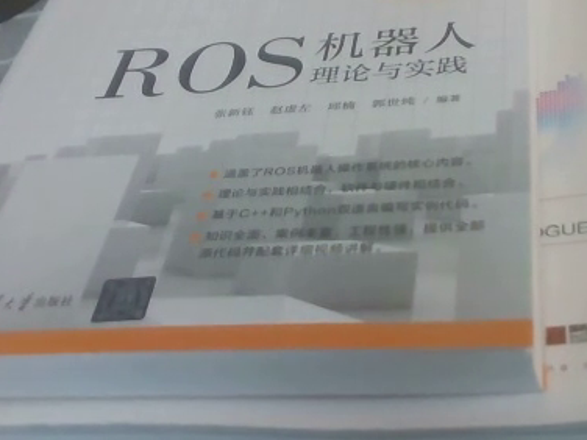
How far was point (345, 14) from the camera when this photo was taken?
32.9cm

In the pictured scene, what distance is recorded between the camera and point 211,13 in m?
0.348

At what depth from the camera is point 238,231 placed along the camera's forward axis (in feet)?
0.865

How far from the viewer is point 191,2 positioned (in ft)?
1.169

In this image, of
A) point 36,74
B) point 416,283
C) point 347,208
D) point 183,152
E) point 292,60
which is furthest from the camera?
point 36,74

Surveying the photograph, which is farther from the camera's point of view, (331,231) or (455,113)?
(455,113)

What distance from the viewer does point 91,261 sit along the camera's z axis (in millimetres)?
268

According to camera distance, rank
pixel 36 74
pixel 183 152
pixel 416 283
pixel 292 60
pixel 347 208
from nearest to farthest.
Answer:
pixel 416 283, pixel 347 208, pixel 183 152, pixel 292 60, pixel 36 74

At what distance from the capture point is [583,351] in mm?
230

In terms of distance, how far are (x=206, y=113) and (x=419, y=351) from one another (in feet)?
0.394

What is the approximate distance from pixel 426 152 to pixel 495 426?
0.273 feet

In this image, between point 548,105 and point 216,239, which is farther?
point 548,105

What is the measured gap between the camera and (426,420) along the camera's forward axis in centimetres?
23.1

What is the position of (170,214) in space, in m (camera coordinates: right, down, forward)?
(-0.035, -0.002, 0.274)

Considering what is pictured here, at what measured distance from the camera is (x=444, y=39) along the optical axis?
306 millimetres

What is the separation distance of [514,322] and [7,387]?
0.136 meters

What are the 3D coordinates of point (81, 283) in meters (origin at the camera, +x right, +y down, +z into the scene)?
(-0.058, 0.017, 0.263)

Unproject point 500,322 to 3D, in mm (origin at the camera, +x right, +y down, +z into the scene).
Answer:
(49, 25, 223)

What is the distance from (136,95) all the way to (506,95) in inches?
4.86

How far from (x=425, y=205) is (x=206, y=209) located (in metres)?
0.063

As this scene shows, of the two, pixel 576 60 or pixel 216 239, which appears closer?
pixel 216 239

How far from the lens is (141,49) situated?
0.341 metres

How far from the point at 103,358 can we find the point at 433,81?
5.11 inches
